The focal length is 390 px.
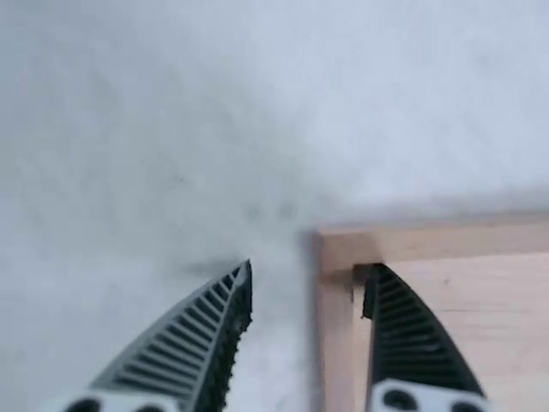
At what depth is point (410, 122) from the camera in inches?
4.23

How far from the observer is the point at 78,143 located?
10.4cm

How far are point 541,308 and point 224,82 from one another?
12.2cm

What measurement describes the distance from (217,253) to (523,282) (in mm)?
97

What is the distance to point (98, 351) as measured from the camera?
12.0 cm

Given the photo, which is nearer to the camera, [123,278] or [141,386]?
[141,386]

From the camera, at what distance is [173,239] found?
0.113 meters

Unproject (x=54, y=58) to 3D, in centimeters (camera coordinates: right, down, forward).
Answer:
(-5.5, -3.7, 9.8)

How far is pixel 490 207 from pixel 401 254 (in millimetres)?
29

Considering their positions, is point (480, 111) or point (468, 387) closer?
point (468, 387)

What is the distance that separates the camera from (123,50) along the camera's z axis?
0.098 meters

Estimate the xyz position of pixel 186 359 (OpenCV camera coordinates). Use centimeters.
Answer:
(-2.0, 3.4, 8.8)

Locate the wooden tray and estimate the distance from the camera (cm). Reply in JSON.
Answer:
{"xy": [429, 243], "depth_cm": 11.7}

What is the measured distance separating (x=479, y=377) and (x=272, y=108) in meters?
0.113

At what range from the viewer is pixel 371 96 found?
105 mm

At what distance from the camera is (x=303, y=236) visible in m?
0.115

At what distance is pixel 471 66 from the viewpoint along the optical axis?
0.105 meters
